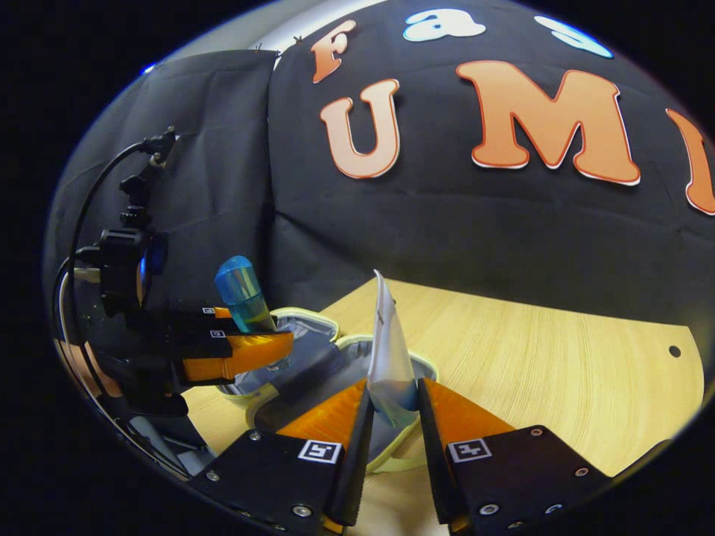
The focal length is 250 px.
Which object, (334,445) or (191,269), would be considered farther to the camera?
(191,269)

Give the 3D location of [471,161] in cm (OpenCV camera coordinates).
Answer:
(22.9, -26.1, 41.4)

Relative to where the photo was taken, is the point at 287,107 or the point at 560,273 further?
the point at 287,107

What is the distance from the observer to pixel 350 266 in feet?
2.596

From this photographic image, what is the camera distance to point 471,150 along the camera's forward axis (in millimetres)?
402

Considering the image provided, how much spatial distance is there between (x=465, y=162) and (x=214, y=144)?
29.57 inches

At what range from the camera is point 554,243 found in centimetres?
37.6

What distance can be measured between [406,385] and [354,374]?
30.6 cm

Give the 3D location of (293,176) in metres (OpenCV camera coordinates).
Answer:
(-0.233, -0.363, 0.763)

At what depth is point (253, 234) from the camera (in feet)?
2.534

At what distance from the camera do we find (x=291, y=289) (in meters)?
0.890

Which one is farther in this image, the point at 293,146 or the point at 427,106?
the point at 293,146

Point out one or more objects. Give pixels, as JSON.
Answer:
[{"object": "tube", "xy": [389, 356]}]

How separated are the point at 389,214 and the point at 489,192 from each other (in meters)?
0.269

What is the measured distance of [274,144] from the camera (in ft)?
2.463

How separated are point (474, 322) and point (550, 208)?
1.104 feet

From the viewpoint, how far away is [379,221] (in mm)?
644

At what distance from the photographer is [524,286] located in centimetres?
47.3
